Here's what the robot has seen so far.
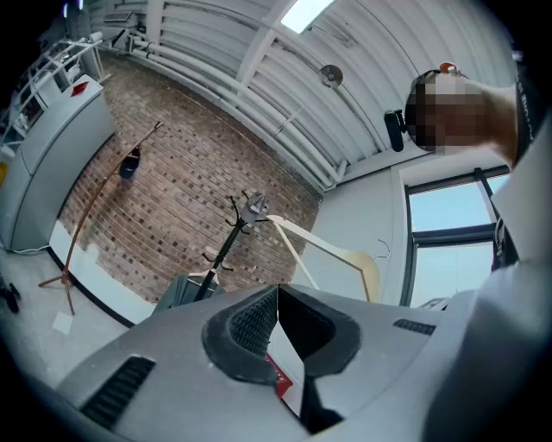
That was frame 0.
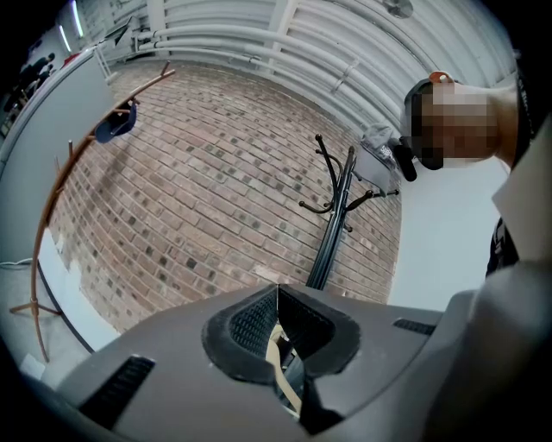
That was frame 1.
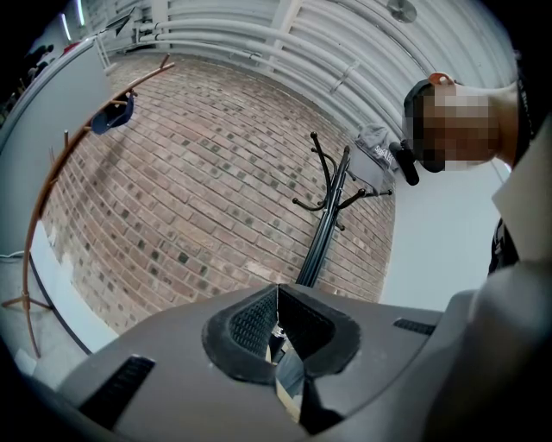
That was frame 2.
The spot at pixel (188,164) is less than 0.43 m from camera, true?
Nope.

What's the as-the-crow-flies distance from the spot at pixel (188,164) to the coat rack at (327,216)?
It's about 0.67 m.

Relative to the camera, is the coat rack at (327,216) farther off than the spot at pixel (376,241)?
Nope.

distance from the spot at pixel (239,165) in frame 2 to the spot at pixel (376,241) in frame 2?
Estimated: 1.08 m.

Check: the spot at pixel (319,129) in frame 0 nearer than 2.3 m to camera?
Yep.

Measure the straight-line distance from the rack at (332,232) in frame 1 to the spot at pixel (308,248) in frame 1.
Just about 0.30 m.

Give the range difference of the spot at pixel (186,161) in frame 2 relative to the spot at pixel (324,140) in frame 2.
-0.33 m.

